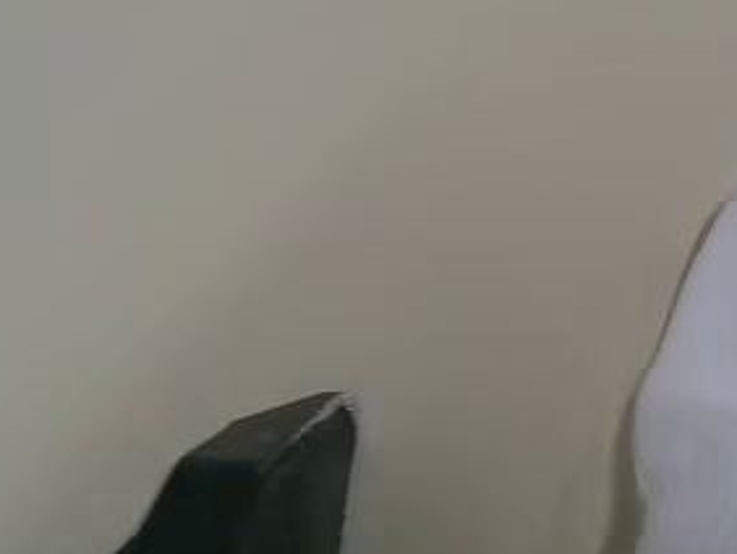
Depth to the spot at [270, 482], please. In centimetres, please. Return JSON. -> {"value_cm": 7.4}
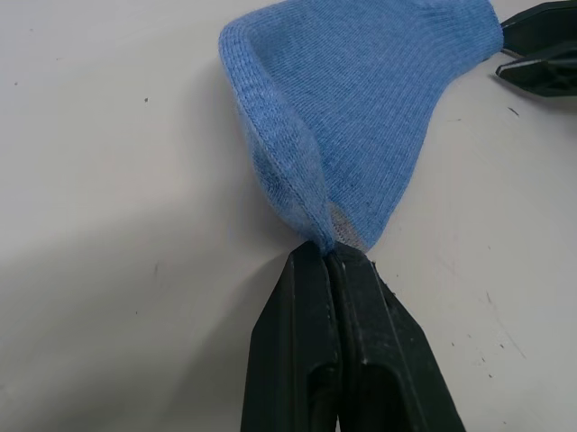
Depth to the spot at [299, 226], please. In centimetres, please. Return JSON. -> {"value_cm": 8.5}
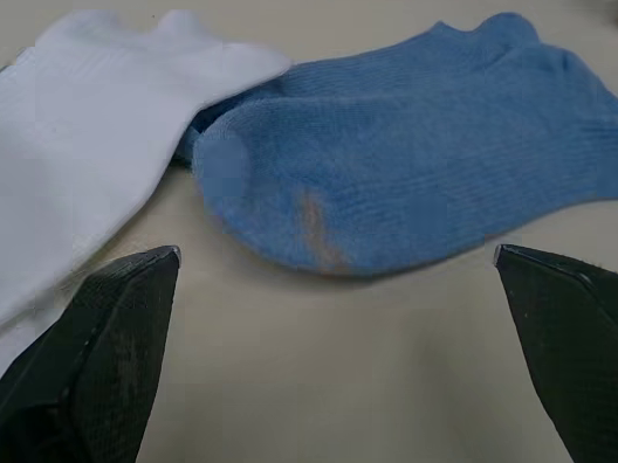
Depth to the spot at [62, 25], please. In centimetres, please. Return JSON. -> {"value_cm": 19.7}
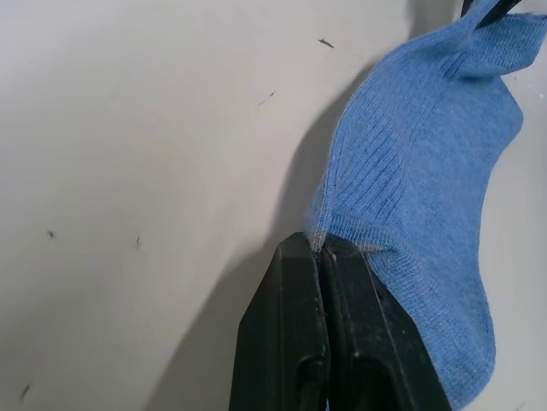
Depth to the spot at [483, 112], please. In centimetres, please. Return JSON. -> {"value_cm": 17.0}
